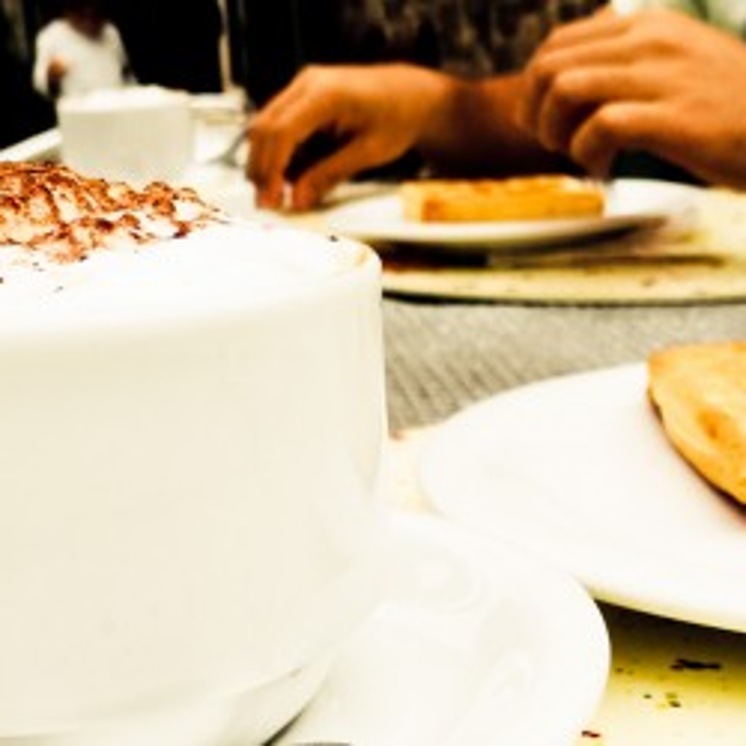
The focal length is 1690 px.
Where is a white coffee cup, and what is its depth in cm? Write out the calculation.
Pixel: (129, 132)
Opposite edges: (61, 132), (195, 135)
Size in pixels = √((195 − 61)² + (135 − 132)²) = 134 px
Actual size ≈ 7.2 cm
Depth = focal length × actual size / size in pixels = 1690 × 7.2 / 134 = 90.8 cm
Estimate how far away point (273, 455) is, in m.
0.312
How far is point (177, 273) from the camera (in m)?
0.310
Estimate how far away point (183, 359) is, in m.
0.303
